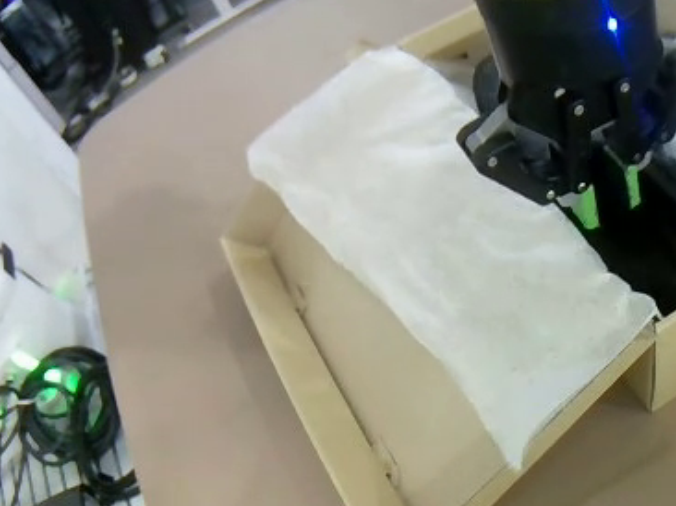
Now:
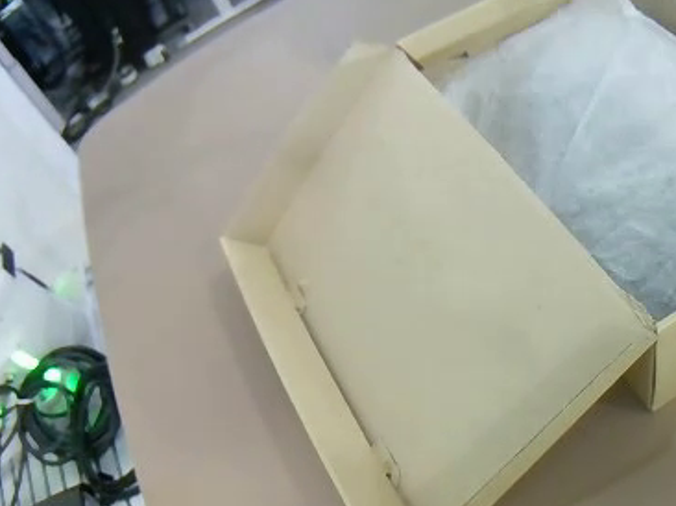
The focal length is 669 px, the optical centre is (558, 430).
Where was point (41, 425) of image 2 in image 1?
[41, 426]
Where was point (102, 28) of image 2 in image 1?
[102, 29]
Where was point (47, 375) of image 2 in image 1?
[47, 376]
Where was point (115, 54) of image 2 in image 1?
[115, 55]
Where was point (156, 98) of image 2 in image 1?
[156, 98]
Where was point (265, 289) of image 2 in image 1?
[265, 289]
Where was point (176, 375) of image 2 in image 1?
[176, 376]
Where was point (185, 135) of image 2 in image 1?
[185, 136]
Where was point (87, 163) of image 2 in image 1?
[87, 164]
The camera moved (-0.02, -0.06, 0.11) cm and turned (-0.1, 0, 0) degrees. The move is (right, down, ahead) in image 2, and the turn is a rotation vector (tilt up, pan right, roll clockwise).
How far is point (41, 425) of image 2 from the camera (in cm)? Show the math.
In image 1: (41, 426)
Lens distortion: too large to triangulate
Depth by eye ≈ 62.1 cm
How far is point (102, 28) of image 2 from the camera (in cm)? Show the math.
In image 1: (102, 29)
Lens distortion: too large to triangulate
Depth by eye ≈ 185.1 cm
